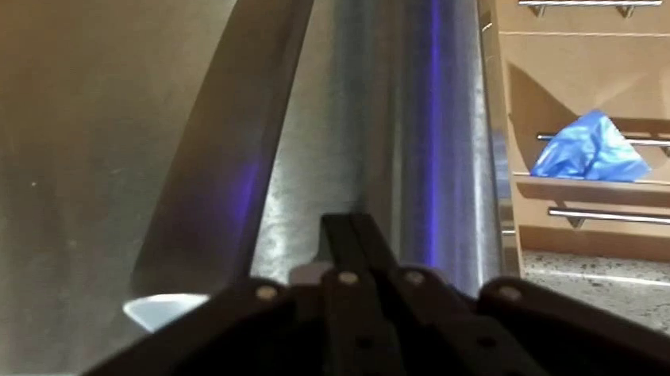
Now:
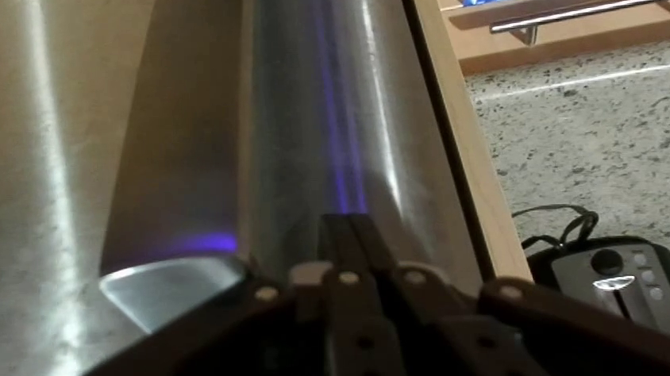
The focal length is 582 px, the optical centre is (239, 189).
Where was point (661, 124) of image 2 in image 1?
[661, 318]
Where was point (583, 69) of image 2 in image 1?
[611, 270]
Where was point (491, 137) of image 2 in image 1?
hidden
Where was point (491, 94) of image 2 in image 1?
[537, 270]
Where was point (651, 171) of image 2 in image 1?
hidden
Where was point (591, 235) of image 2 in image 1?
hidden
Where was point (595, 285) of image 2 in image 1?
out of view
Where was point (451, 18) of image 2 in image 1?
[517, 183]
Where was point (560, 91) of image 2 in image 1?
[590, 282]
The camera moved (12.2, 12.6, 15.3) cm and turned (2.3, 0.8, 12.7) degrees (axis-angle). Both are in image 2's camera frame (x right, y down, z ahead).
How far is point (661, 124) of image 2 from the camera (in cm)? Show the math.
Same point in image 1: (661, 318)
Lens distortion: small
With the camera's turn undone = (661, 318) rotated by (-2.3, -0.8, -12.7) degrees = (672, 246)
Disparity in y = 246 − 124 = 122 px
Pixels from centre = 246 − 189 = 57 px
Depth = (focal length × move down − pixels from centre × move ahead) ÷ disparity = (582 × 12.6 − 57 × 15.3) ÷ 122 = (7333.2 − 872.1) ÷ 122 = 6461.1 ÷ 122 = 53.0 cm
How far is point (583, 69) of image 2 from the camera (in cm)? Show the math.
Same point in image 1: (611, 270)
Lens distortion: small
With the camera's turn undone = (611, 270) rotated by (-2.3, -0.8, -12.7) degrees = (612, 210)
Disparity in y = 210 − 69 = 141 px
Pixels from centre = 210 − 189 = 21 px
Depth = (focal length × move down − pixels from centre × move ahead) ÷ disparity = (582 × 12.6 − 21 × 15.3) ÷ 141 = (7333.2 − 321.3) ÷ 141 = 7011.9 ÷ 141 = 49.7 cm
